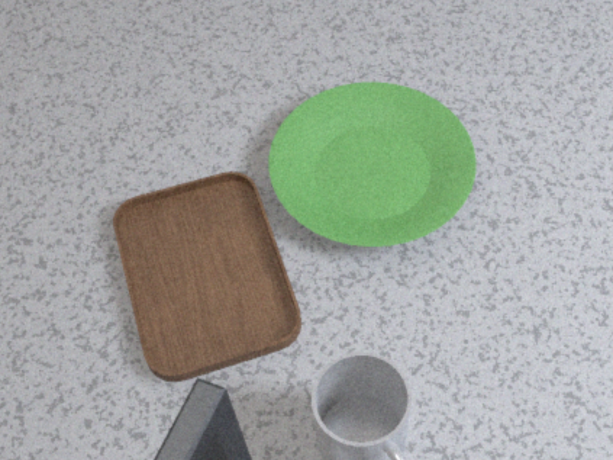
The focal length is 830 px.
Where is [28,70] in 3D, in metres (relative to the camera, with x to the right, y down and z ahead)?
(-0.298, -0.171, 0.931)

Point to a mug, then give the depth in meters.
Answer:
(364, 414), 0.688 meters

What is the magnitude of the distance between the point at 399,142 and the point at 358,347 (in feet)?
0.76

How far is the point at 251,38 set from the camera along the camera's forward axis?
3.090 ft

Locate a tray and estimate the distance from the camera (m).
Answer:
[205, 276], 0.772 m

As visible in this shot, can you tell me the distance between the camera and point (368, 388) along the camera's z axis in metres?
0.68

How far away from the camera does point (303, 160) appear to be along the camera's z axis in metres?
0.83

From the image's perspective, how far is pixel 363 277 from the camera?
765mm

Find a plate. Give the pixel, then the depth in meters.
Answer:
(373,164), 0.831 meters

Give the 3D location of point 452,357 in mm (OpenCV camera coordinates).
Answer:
(128, 111, 715)

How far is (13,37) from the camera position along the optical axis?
3.150 ft

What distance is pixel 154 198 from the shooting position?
0.82 m

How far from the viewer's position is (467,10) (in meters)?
0.95

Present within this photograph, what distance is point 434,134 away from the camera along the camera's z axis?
0.84 meters
